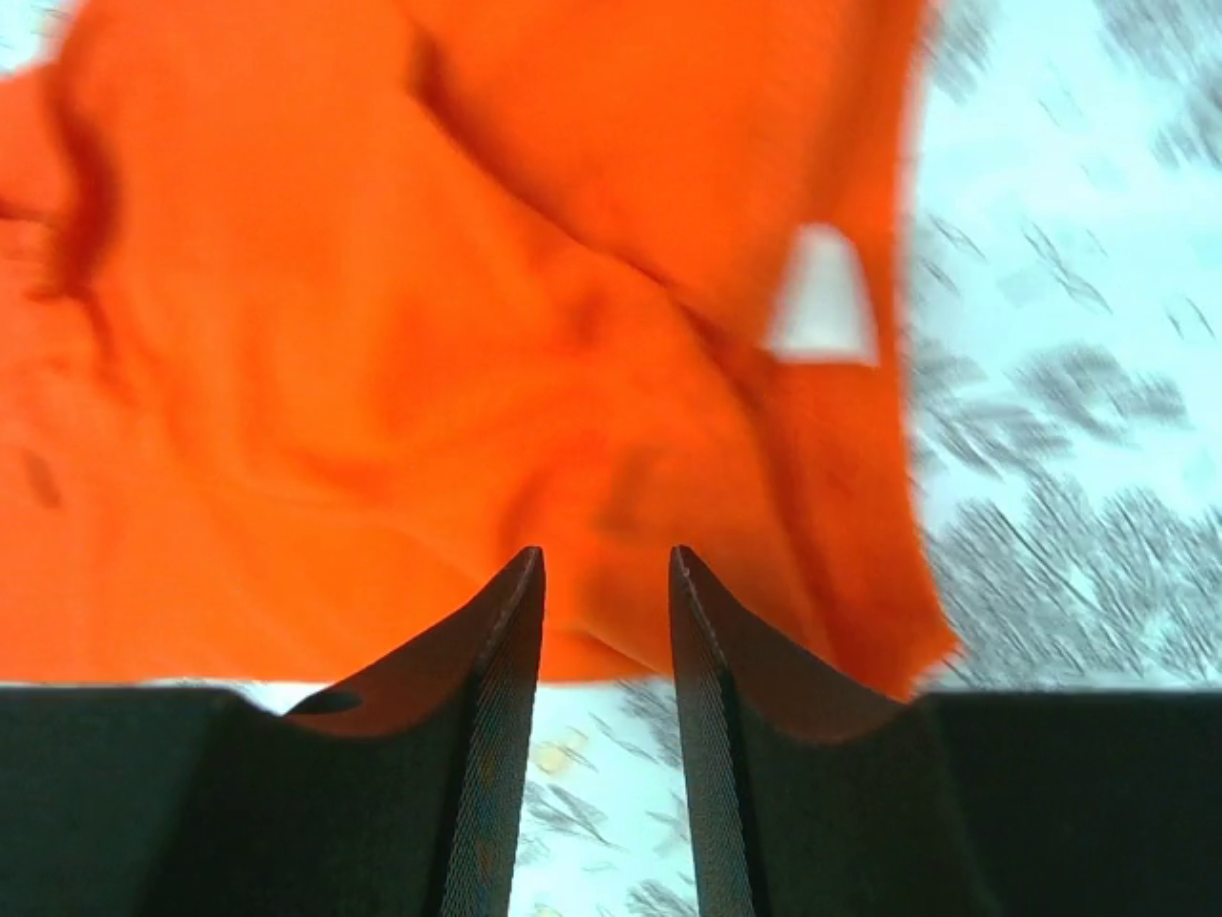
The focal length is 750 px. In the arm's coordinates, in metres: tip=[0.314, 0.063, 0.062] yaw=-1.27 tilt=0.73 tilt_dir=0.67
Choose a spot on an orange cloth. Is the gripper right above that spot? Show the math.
Orange cloth: at (388, 291)
Spot straight below the gripper: (652, 517)
Offset right in the picture ≈ -0.070 m
Offset up in the picture ≈ 0.054 m
Picture right, in the arm's axes = (cos(yaw), sin(yaw)) = (cos(-1.27), sin(-1.27)) = (0.296, -0.955)
Picture up, in the arm's axes = (-sin(yaw), cos(yaw)) = (0.955, 0.296)
Move = offset right · picture right + offset up · picture up = -0.070 · (0.296, -0.955) + 0.054 · (0.955, 0.296) = (0.031, 0.083) m
Target = tip + move = (0.314, 0.063) + (0.031, 0.083) = (0.345, 0.146) m
Distance to move = √(0.031² + 0.083²) = 0.089 m
Lined up (within 0.02 m)? 0.089 ≥ 0.02, so no
